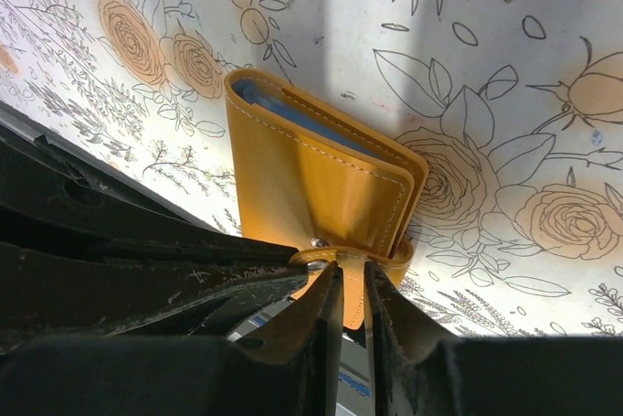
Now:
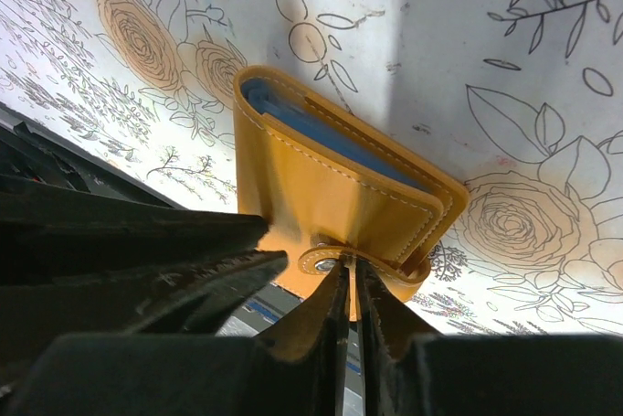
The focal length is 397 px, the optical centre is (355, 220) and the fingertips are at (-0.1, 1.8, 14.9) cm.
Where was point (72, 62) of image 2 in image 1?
[80, 67]
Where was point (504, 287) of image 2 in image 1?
[439, 252]
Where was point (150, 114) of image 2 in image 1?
[142, 110]
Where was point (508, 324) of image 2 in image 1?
[450, 294]
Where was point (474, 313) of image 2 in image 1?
[421, 286]
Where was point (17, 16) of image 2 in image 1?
[38, 29]
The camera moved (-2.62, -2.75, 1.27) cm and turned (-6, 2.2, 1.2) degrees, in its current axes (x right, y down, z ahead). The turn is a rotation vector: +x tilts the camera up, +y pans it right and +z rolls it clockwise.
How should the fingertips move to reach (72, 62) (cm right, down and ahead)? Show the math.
Match in image 1: (80, 67)
Lens distortion: small
Without the rotation = (80, 67) rotated by (6, -2.2, -1.2) degrees = (39, 18)
Disparity in y = 18 - 62 = -44 px
Pixels from centre = 18 - 220 = -202 px
Depth = (focal length * move down - pixels from centre * move ahead) / disparity = (397 * (-2.75) - (-202) * 1.27) / (-44) = (-1091.75 - (-256.54)) / (-44) = -835.21 / (-44) = 19.0 cm
Right of the camera ≈ -13.8 cm
Down from the camera ≈ -7.6 cm
Offset = (right, down, depth) - fingertips = (-13.8, -7.6, 19.0) - (-0.1, 1.8, 14.9) = (-13.7, -9.4, 4.1) cm
Between the fingers? no
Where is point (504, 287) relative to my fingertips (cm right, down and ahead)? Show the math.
Match in image 1: (439, 252)
Lens distortion: small
Without the rotation = (439, 252) rotated by (6, -2.2, -1.2) degrees = (423, 209)
Disparity in x = 423 - 504 = -81 px
Pixels from centre = 423 - 355 = 68 px
Depth = (focal length * move right - pixels from centre * move ahead) / disparity = (397 * (-2.62) - 68 * 1.27) / (-81) = (-1040.14 - 86.36) / (-81) = -1126.5 / (-81) = 13.9 cm
Right of the camera = (x - centre x) * depth / focal length = (504 - 355) * 13.9 / 397 = 5.2 cm
Down from the camera = (y - centre y) * depth / focal length = (287 - 220) * 13.9 / 397 = 2.3 cm
Offset = (right, down, depth) - fingertips = (5.2, 2.3, 13.9) - (-0.1, 1.8, 14.9) = (5.3, 0.5, -1.0) cm
Between the fingers? no
